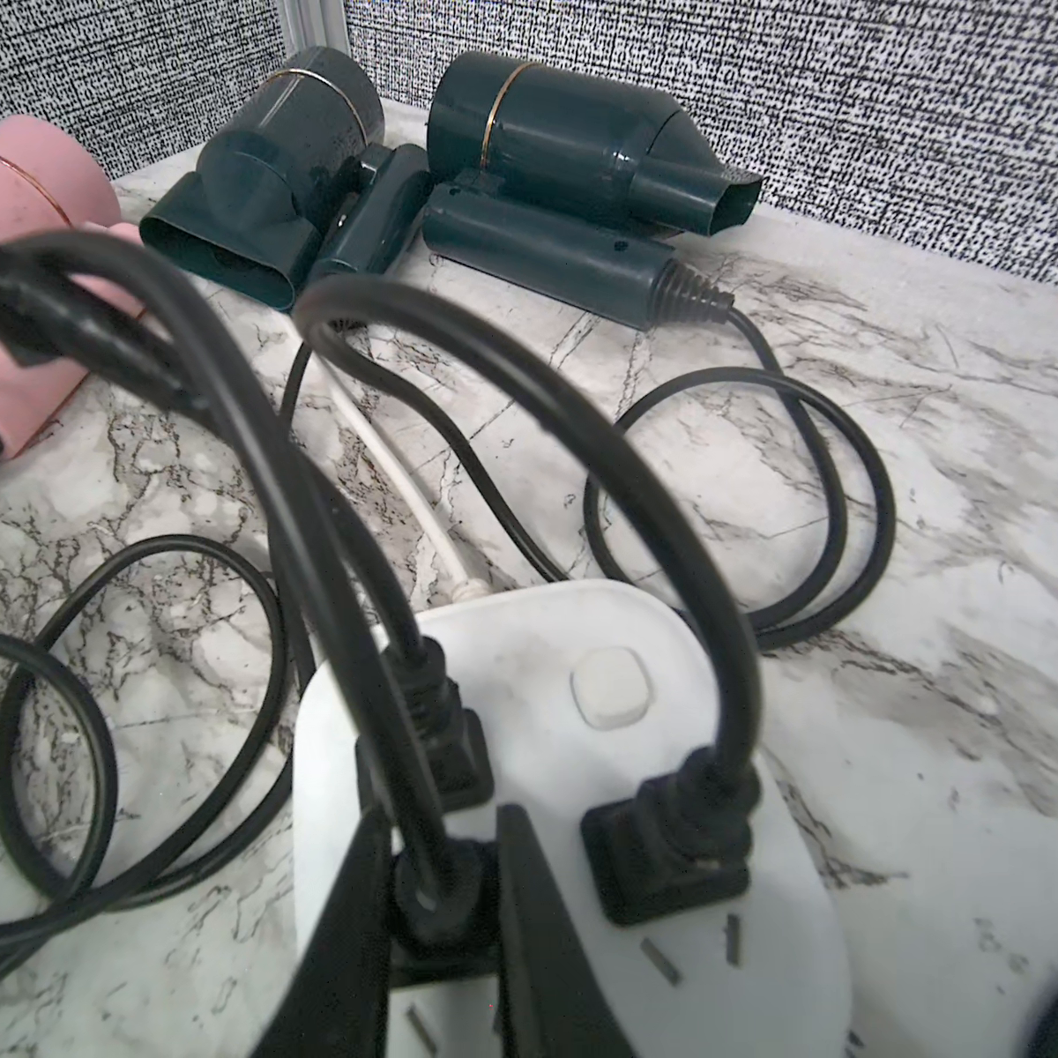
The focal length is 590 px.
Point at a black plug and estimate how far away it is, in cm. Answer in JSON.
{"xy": [670, 843], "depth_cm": 8.9}
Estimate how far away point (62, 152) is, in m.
0.279
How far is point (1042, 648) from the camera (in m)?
0.168
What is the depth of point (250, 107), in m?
0.282
